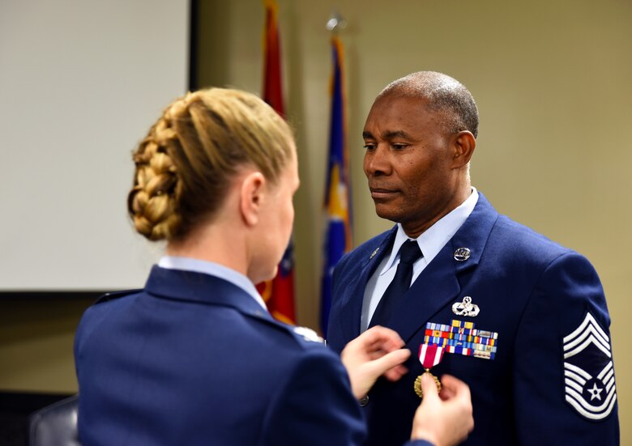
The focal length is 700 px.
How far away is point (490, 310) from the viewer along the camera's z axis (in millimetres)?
1452

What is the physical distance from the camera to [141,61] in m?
4.17

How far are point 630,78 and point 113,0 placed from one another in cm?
303

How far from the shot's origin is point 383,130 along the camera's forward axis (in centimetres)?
170

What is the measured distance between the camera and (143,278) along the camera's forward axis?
413 cm

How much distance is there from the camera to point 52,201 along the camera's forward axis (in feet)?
13.5

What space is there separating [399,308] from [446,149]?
0.42m

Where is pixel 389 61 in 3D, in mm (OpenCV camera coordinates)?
(445, -984, 4234)

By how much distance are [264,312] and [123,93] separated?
3.46 meters

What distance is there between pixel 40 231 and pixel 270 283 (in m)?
1.39

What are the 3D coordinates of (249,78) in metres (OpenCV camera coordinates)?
(-0.43, -0.93, 4.49)

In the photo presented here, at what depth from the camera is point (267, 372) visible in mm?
882

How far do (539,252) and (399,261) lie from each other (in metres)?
0.35

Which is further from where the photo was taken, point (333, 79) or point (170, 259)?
point (333, 79)

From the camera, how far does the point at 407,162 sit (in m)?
1.68

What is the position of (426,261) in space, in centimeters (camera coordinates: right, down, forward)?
(26, 9, 162)

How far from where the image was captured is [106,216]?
413 cm

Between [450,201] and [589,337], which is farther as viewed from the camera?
[450,201]

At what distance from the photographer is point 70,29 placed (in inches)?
163

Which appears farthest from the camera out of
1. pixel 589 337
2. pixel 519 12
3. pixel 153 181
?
pixel 519 12

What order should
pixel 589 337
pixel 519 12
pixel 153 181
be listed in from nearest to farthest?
pixel 153 181 < pixel 589 337 < pixel 519 12

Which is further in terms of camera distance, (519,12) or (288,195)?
(519,12)

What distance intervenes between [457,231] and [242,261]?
2.41 feet
